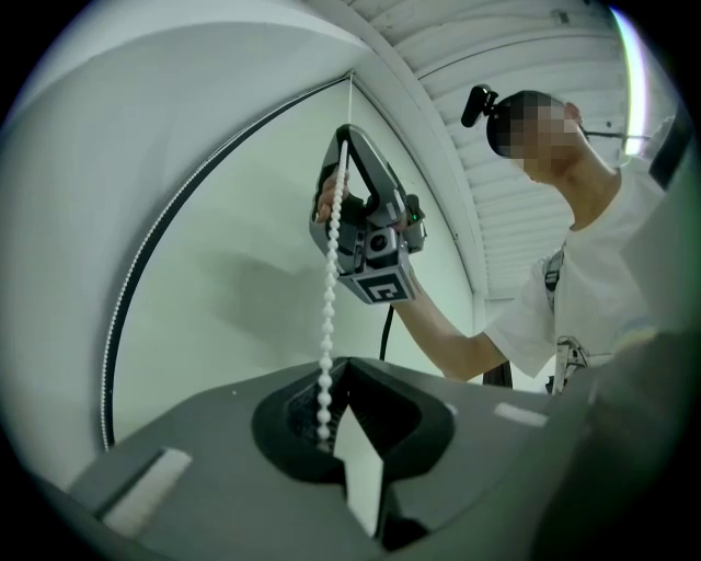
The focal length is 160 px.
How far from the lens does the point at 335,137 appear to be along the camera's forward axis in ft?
0.432

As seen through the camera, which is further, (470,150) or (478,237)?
(478,237)

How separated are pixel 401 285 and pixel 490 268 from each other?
3028mm

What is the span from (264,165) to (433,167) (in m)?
1.314

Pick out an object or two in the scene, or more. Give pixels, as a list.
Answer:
- bead chain [329, 317]

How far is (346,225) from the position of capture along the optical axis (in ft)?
0.605

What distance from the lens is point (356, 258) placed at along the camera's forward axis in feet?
0.590

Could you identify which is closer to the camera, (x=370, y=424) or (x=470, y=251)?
(x=370, y=424)

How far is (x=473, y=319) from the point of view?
2.313 metres

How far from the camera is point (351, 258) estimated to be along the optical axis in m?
0.177

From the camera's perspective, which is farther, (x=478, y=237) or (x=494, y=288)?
(x=494, y=288)

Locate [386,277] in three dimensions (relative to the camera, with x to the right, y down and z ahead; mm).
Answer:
(38, 0, 168)

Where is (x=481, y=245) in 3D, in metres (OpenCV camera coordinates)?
(1.635, -0.390, 1.708)

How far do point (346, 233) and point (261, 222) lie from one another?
16.1 centimetres

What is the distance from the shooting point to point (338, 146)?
0.447ft

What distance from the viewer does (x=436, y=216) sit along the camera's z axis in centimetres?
121.4

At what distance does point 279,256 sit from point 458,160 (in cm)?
152.8

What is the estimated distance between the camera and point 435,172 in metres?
1.092
